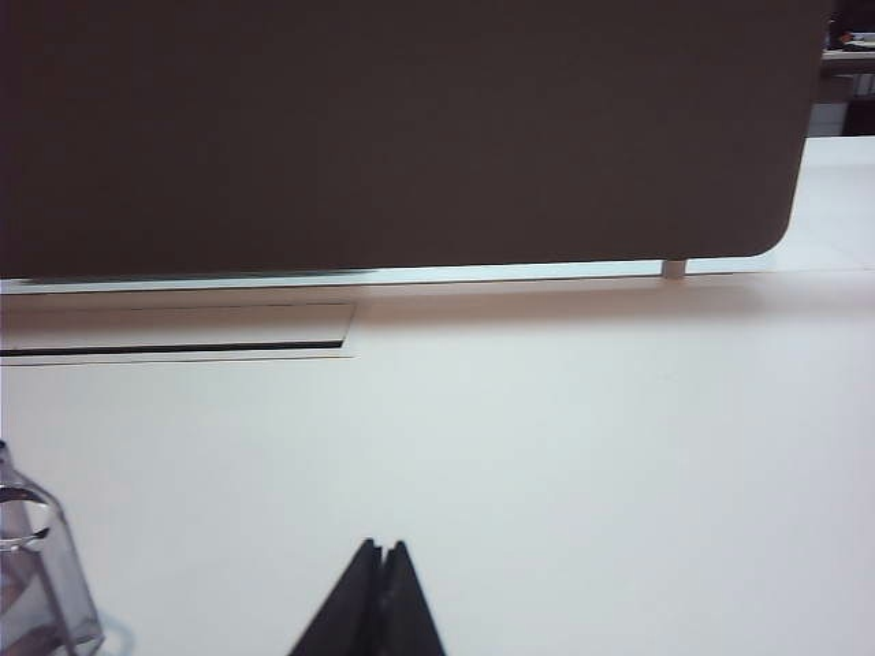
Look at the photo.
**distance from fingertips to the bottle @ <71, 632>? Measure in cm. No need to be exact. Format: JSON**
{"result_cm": 20}

